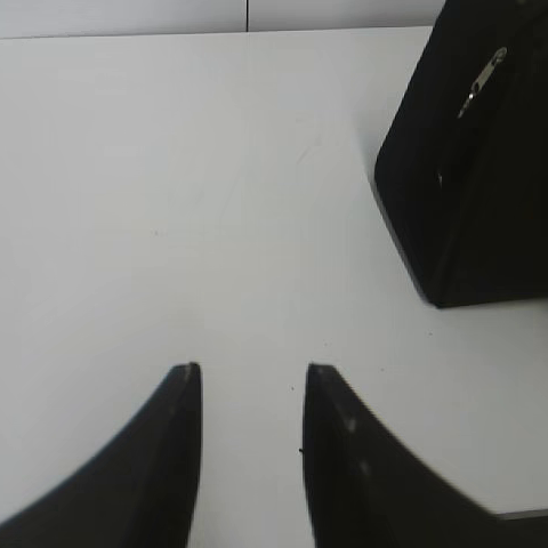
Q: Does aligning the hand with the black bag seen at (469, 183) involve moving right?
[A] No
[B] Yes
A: [B] Yes
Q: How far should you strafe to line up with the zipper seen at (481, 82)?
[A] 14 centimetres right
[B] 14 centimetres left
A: [A] 14 centimetres right
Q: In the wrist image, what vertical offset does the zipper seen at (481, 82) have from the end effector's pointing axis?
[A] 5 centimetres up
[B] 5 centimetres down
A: [A] 5 centimetres up
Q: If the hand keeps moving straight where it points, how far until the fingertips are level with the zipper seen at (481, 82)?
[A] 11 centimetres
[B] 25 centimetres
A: [B] 25 centimetres
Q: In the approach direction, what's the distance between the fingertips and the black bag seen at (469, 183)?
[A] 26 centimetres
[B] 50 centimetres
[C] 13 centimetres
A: [A] 26 centimetres
